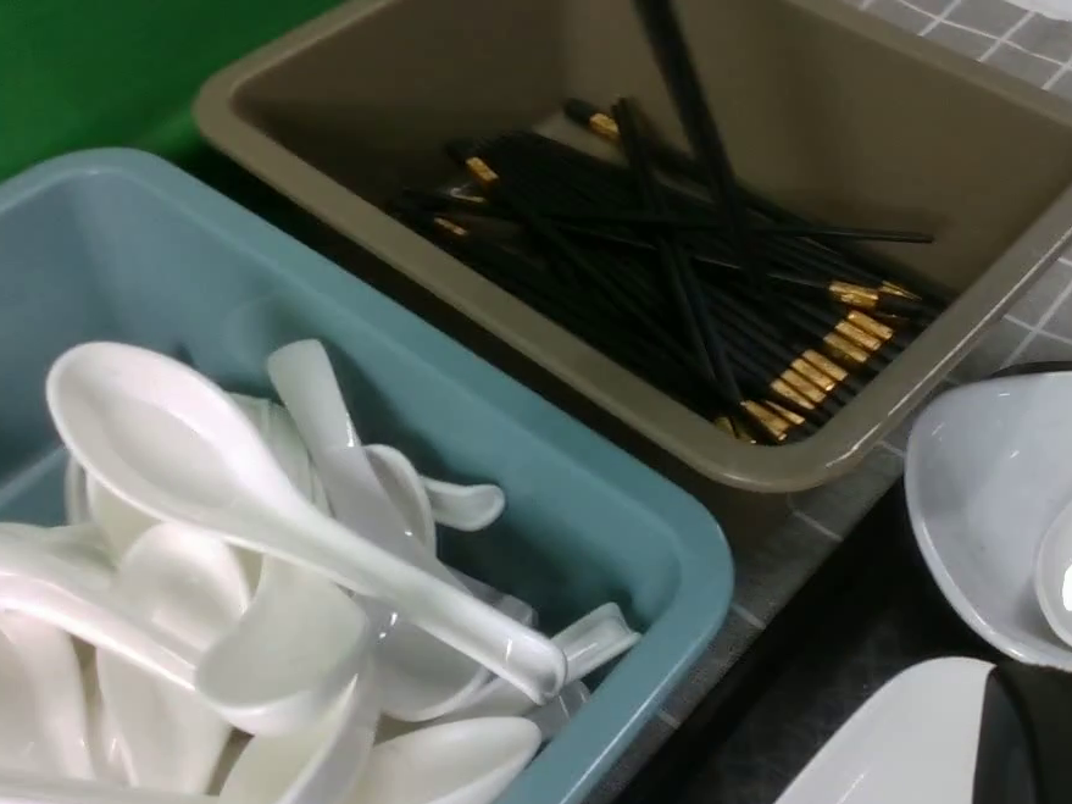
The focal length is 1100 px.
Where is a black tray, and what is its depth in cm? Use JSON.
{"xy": [868, 620], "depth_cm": 37.2}
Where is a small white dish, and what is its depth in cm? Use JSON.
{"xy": [1004, 434], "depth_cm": 40.4}
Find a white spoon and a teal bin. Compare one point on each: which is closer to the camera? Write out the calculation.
White spoon: at (157, 434), depth ≈ 30.7 cm
Teal bin: at (104, 251), depth ≈ 40.6 cm
Depths: 30.7 < 40.6
Closer to the camera: white spoon
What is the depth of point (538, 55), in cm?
54.2
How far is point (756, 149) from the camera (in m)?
0.509
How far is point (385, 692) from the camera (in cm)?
28.1
